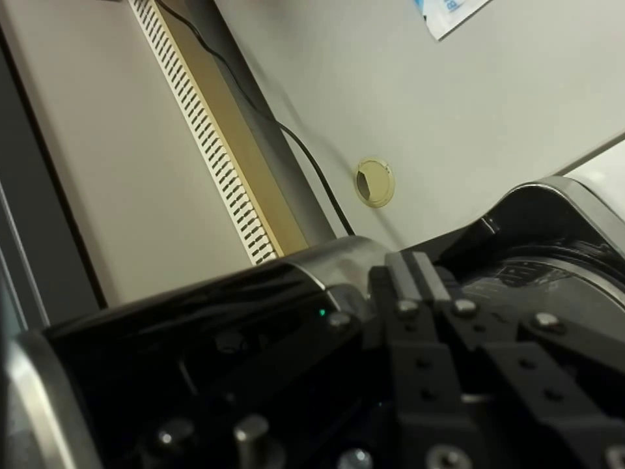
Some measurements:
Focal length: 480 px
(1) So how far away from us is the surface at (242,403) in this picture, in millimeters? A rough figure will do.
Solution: 91 mm
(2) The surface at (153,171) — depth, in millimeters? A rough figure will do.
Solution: 637 mm
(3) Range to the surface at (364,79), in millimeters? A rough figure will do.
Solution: 618 mm
